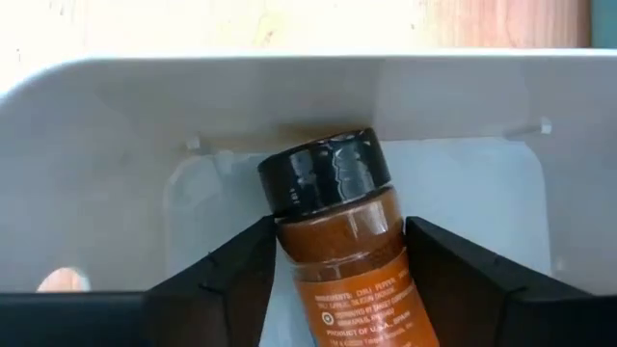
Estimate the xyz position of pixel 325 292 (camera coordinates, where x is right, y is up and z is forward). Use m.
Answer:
(0.004, -0.036, 0.094)

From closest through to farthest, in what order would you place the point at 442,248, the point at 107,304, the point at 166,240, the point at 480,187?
the point at 107,304
the point at 442,248
the point at 166,240
the point at 480,187

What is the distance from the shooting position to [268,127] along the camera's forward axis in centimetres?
11.0

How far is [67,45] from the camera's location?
125mm

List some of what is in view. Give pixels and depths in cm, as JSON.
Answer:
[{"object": "bin floor", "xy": [487, 191], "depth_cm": 14.9}]

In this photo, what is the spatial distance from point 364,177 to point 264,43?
81 millimetres

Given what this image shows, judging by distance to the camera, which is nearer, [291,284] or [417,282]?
[417,282]

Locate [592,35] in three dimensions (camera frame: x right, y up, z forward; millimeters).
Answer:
(145, 71, 159)

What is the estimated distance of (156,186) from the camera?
0.12 meters

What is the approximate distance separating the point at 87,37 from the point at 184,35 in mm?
38

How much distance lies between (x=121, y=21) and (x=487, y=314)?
16.1 cm

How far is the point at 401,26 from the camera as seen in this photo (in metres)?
0.15

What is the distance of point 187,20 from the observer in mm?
132

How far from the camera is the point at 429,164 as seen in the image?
0.15 metres

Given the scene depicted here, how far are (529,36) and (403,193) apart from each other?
10.5cm

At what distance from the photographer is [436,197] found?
146 mm

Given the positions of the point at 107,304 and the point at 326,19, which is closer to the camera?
the point at 107,304

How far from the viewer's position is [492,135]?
146 mm
